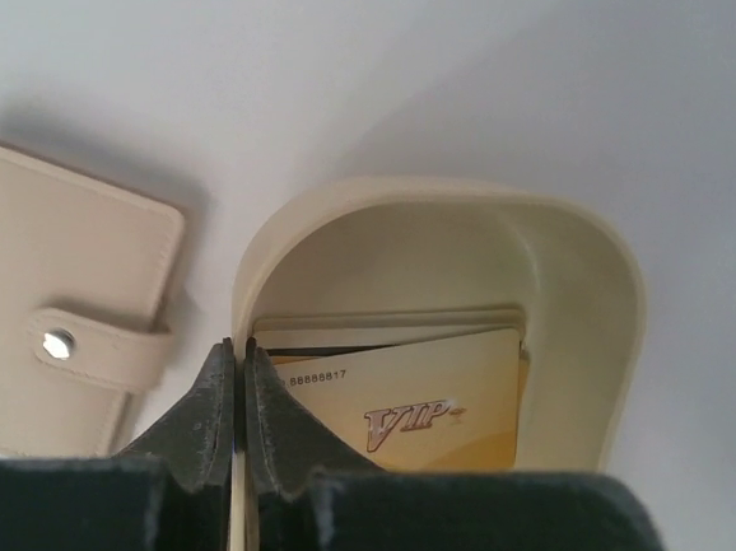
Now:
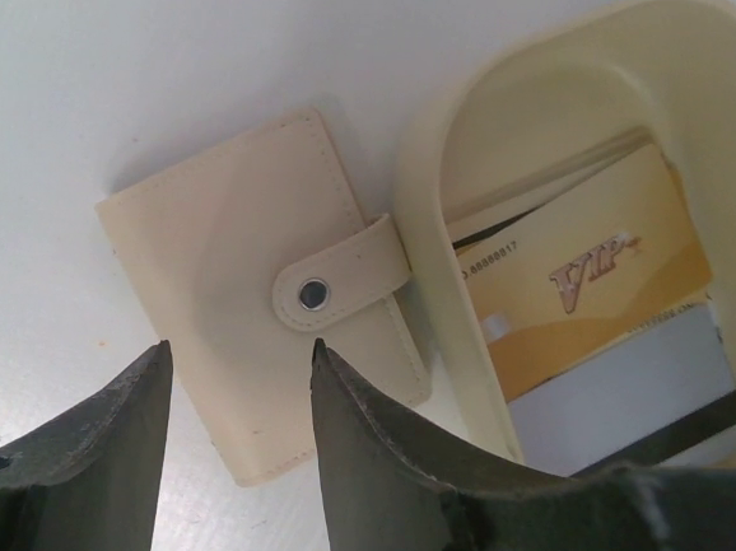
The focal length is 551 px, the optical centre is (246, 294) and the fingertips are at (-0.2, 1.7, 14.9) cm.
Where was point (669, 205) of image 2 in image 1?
[505, 391]
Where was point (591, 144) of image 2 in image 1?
[464, 304]
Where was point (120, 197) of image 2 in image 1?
out of view
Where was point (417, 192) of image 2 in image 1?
[238, 291]
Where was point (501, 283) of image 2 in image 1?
[316, 401]
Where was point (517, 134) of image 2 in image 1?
[393, 270]
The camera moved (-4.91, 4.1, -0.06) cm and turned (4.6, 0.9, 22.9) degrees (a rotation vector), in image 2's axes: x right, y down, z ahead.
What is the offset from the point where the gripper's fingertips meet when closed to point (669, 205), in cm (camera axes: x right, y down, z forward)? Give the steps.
Same point in image 1: (505, 391)
Lens distortion: small
Without the rotation = (505, 391) rotated by (-4.6, -0.9, -22.9) degrees = (523, 327)
Parallax in x = 523 - 669 = -146 px
Pixels from centre = 523 - 246 = 277 px
Depth = (focal length * move right - pixels from centre * move ahead) / parallax = (551 * (-4.91) - 277 * (-0.06)) / (-146) = (-2705.41 - (-16.62)) / (-146) = -2688.79 / (-146) = 18.4 cm
Right of the camera ~ 14.3 cm
Down from the camera ~ -3.0 cm
From the fingertips = (right, down, depth) - fingertips = (14.3, -3.0, 18.4) - (-0.2, 1.7, 14.9) = (14.5, -4.7, 3.5) cm
Between the fingers? no
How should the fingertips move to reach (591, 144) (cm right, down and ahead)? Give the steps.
Same point in image 1: (464, 304)
Lens distortion: small
Without the rotation = (464, 304) rotated by (-4.6, -0.9, -22.9) degrees = (449, 264)
Parallax in x = 449 - 591 = -142 px
Pixels from centre = 449 - 246 = 203 px
Depth = (focal length * move right - pixels from centre * move ahead) / parallax = (551 * (-4.91) - 203 * (-0.06)) / (-142) = (-2705.41 - (-12.18)) / (-142) = -2693.23 / (-142) = 19.0 cm
Right of the camera = (x - centre x) * depth / focal length = (591 - 246) * 19.0 / 551 = 11.9 cm
Down from the camera = (y - centre y) * depth / focal length = (144 - 294) * 19.0 / 551 = -5.2 cm
From the fingertips = (right, down, depth) - fingertips = (11.9, -5.2, 19.0) - (-0.2, 1.7, 14.9) = (12.1, -6.9, 4.1) cm
Between the fingers? no
